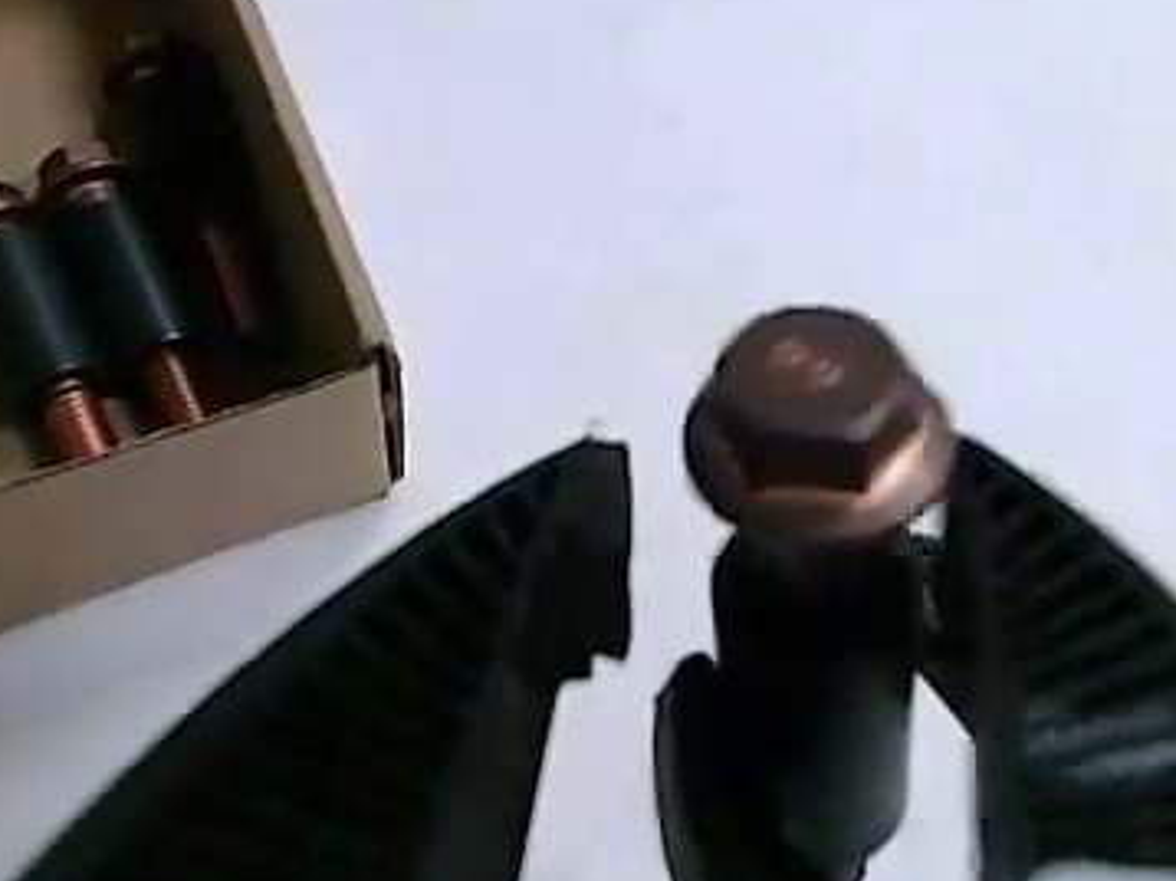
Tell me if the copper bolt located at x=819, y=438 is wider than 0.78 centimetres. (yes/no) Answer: yes
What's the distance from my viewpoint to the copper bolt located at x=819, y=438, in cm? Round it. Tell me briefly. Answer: The copper bolt located at x=819, y=438 has a depth from the camera of 11 centimetres.
